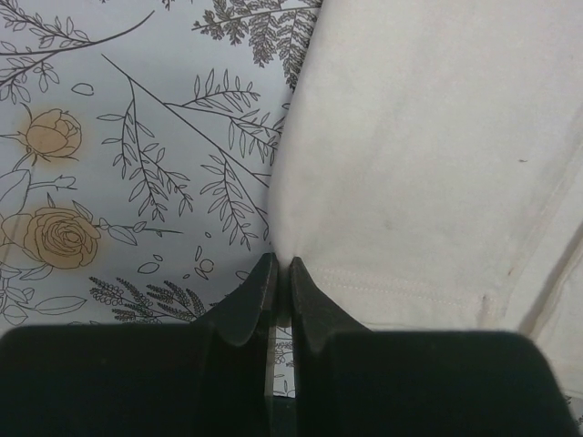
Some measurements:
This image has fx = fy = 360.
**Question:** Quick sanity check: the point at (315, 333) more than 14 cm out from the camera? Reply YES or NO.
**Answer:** NO

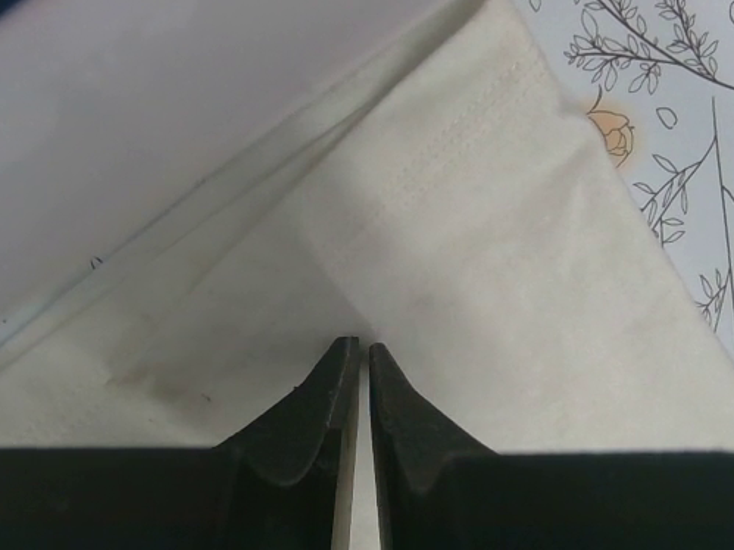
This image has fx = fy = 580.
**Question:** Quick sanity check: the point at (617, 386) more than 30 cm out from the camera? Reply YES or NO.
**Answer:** NO

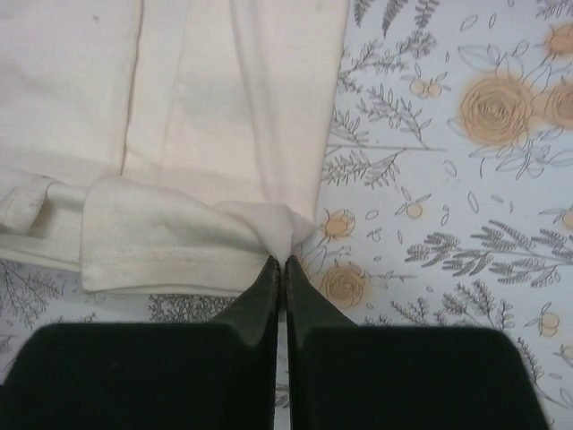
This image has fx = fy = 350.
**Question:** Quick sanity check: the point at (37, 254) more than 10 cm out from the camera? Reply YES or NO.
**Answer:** YES

